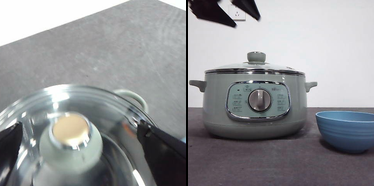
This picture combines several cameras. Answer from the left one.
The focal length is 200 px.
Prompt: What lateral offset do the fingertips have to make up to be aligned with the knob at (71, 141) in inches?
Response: left by 0.4 inches

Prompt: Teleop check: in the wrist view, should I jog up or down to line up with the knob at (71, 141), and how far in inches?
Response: down by 1.9 inches

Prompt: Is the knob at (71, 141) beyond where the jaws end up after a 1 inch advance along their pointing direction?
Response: yep

